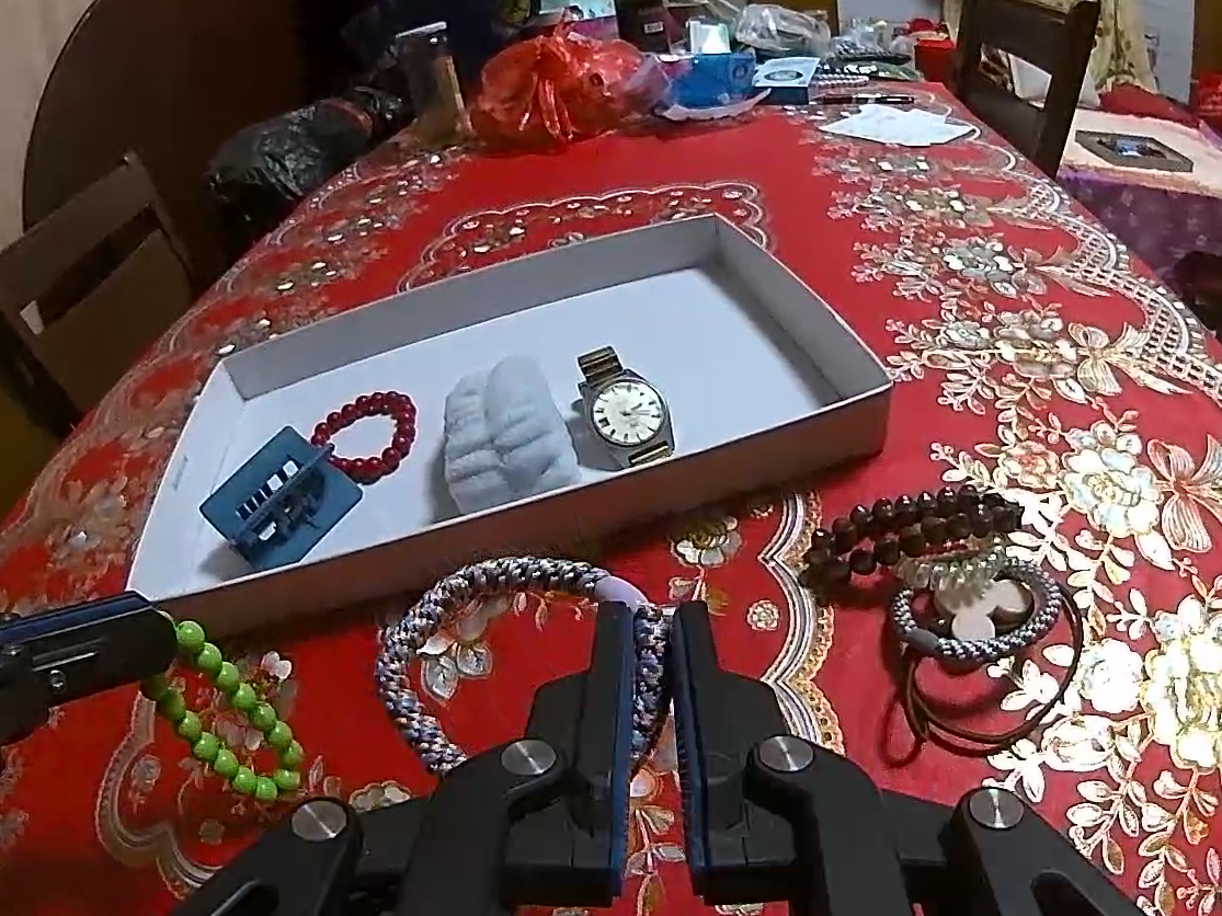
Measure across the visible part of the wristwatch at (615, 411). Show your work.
True span ≈ 3.4 cm
Edge pixels: (591, 428), (653, 387)
Apparent span = √((653 − 591)² + (428 − 387)²) = 74 px
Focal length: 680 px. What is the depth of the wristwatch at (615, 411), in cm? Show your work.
Distance from the camera = focal length × true span ÷ apparent span = 680 × 3.4 ÷ 74 = 31.2 cm
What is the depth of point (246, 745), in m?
0.21
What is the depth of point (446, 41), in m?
0.78
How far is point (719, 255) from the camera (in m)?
0.42
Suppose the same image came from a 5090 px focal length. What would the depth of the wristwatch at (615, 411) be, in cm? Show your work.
Distance from the camera = focal length × true span ÷ apparent span = 5090 × 3.4 ÷ 74 = 233.9 cm
